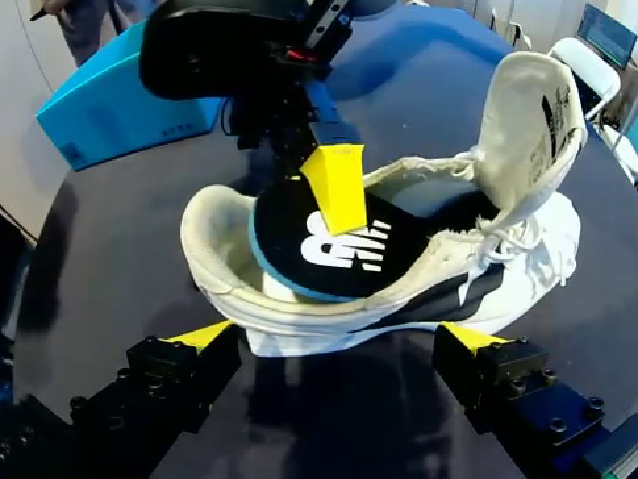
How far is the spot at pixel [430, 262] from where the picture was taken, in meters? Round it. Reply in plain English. Along the camera's viewing axis, the spot at pixel [430, 262] is 0.10 m out.
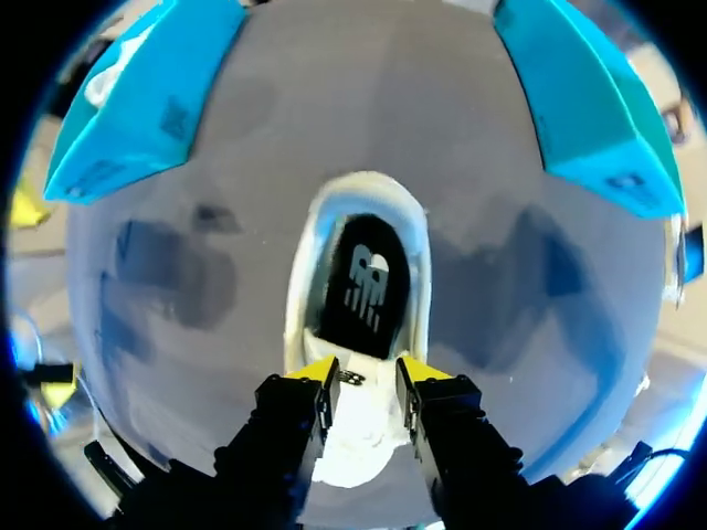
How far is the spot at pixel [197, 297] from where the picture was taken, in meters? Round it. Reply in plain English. Along the camera's viewing axis, the spot at pixel [197, 297] is 0.20 m out.
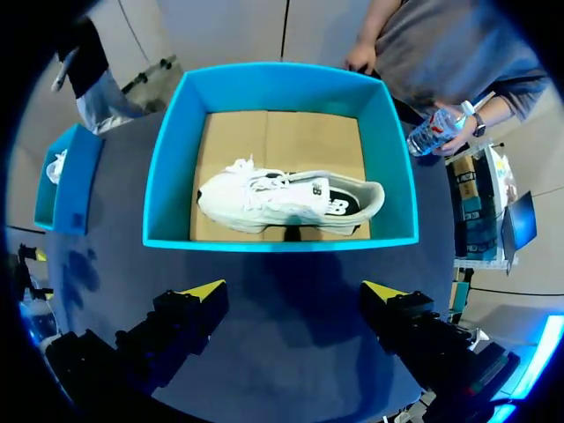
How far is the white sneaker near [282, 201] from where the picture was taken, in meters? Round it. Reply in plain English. Along the camera's viewing axis, the white sneaker near [282, 201] is 0.24 m out.
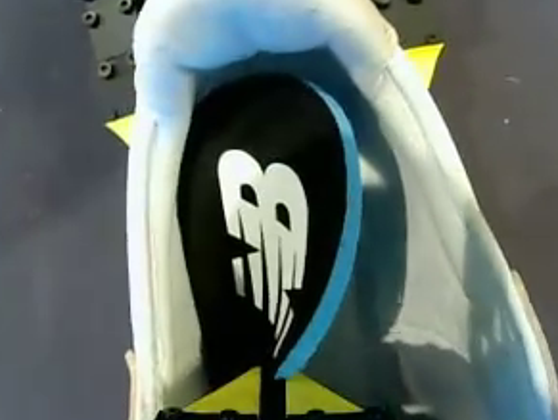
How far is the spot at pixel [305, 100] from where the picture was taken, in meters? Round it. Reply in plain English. Along the camera's viewing axis, the spot at pixel [305, 100] is 0.10 m out.
